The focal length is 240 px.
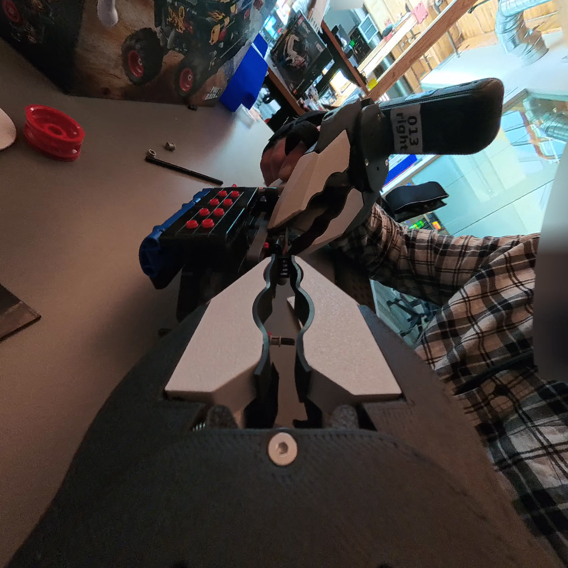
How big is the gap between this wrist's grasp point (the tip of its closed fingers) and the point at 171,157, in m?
0.217

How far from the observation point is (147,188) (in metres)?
0.225

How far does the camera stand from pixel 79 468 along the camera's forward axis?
0.050m

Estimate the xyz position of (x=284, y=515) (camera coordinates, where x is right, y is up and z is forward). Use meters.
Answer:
(0.000, -0.040, 0.041)

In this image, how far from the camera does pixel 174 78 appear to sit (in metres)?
0.291

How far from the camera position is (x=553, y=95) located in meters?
2.533

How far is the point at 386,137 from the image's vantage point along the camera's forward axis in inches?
8.82

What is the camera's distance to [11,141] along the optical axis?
0.158 m

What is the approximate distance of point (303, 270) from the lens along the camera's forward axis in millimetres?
117

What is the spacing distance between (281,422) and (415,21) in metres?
6.107

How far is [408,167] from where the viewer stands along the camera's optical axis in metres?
3.944

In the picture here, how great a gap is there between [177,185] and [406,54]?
414.1 cm

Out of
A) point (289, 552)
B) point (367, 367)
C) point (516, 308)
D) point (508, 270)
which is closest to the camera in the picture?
point (289, 552)

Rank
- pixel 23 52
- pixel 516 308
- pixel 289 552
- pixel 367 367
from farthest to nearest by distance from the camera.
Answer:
pixel 516 308
pixel 23 52
pixel 367 367
pixel 289 552

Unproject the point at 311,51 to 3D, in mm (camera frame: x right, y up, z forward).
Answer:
(151, 1272, 1303)

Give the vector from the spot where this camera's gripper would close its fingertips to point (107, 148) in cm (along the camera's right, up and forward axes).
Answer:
(-15.9, 10.6, 6.3)

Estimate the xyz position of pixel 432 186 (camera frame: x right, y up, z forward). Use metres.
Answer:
(1.258, 0.829, 2.021)

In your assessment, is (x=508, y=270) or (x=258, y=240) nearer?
(x=258, y=240)

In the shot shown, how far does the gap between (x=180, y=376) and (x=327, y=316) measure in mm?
53

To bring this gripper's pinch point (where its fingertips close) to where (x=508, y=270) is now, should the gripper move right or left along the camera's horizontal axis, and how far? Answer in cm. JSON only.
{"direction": "right", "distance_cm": 31.9}

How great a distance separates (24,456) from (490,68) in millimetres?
5642

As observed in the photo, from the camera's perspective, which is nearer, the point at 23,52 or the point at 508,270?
the point at 23,52

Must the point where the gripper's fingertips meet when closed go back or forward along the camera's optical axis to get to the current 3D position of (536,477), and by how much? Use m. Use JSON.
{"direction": "forward", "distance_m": 0.074}

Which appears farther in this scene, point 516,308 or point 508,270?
point 508,270

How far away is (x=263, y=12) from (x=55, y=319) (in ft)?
1.448

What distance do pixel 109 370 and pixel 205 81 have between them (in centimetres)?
39.5

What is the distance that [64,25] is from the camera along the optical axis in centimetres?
18.1
